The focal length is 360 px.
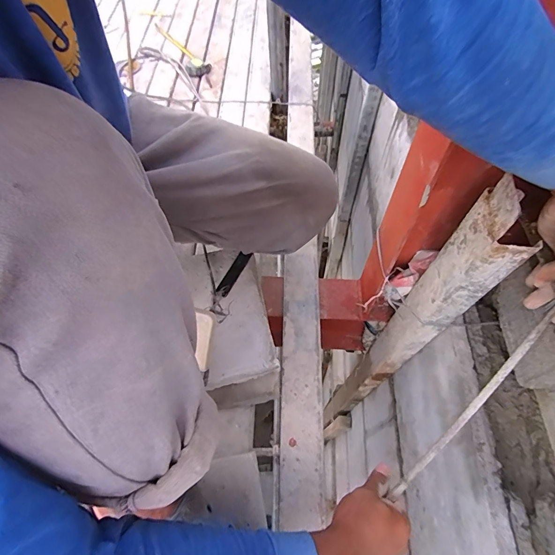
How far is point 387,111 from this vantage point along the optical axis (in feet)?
3.261

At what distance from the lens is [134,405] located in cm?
21.2

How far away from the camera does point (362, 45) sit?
9.57 inches

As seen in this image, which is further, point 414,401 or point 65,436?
point 414,401

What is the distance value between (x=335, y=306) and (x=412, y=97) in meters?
0.577

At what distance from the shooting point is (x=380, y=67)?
0.826ft

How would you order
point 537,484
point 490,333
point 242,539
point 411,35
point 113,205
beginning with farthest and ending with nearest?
point 490,333
point 537,484
point 242,539
point 411,35
point 113,205

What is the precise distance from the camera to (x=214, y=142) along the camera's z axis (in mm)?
519

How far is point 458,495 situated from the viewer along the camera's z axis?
511 mm

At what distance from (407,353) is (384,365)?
10.2 centimetres

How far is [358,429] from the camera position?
1.353 meters

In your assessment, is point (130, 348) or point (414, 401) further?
point (414, 401)

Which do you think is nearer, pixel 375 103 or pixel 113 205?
pixel 113 205

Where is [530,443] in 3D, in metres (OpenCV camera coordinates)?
(0.357, 0.235, 0.504)

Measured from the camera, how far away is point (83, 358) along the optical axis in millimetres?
175

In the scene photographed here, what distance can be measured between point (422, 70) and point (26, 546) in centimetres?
38.9

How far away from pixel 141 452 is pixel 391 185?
89.1 centimetres

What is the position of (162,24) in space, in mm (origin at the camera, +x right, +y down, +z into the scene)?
(-462, -1019, 1436)

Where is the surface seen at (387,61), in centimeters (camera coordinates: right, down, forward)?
(7.5, -14.7, 24.3)

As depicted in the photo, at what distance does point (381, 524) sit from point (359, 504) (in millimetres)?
30

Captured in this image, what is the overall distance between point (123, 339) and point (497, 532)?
1.646ft

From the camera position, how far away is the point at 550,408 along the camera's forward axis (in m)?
0.476

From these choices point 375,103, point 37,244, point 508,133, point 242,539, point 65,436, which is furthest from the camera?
point 375,103
